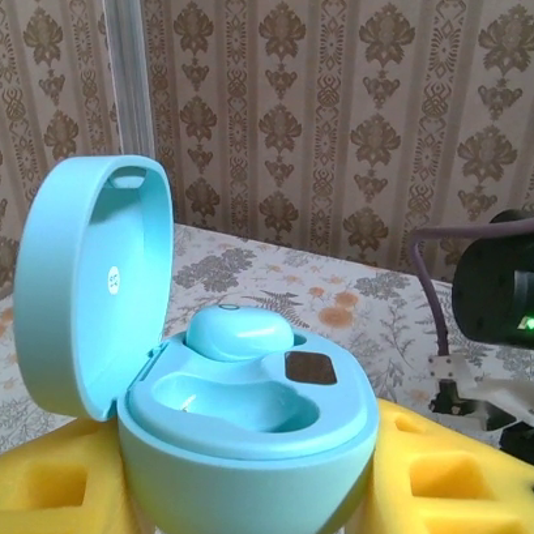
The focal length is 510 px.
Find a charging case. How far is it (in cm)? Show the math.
Pixel: (248, 451)
Edges: (28, 216), (339, 526)
Apparent span = √((339 − 28)² + (526 − 216)²) = 439 px
Real span ≈ 5.6 cm
Distance = focal length × real span ÷ apparent span = 510 × 5.6 ÷ 439 = 6.5 cm
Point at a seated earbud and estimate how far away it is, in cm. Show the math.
Pixel: (227, 333)
Edges: (186, 333), (293, 333)
Apparent span = 293 − 186 = 107 px
Real span ≈ 2.1 cm
Distance = focal length × real span ÷ apparent span = 510 × 2.1 ÷ 107 = 10.0 cm
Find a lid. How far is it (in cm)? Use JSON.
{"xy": [97, 242], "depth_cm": 8.6}
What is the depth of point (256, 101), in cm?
75.1
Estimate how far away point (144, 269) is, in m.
0.107
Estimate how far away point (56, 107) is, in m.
0.724
